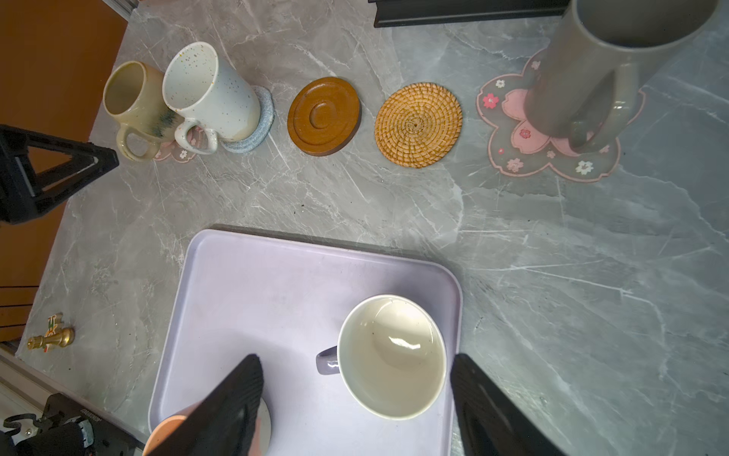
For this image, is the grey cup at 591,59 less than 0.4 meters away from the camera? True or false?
true
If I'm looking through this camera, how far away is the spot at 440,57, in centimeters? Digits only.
33.5
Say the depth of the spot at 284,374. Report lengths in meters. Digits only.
0.314
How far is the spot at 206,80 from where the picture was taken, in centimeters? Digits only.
36.7
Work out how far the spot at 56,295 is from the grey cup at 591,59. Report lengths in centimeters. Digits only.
81.5
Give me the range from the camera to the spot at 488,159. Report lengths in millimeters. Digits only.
294
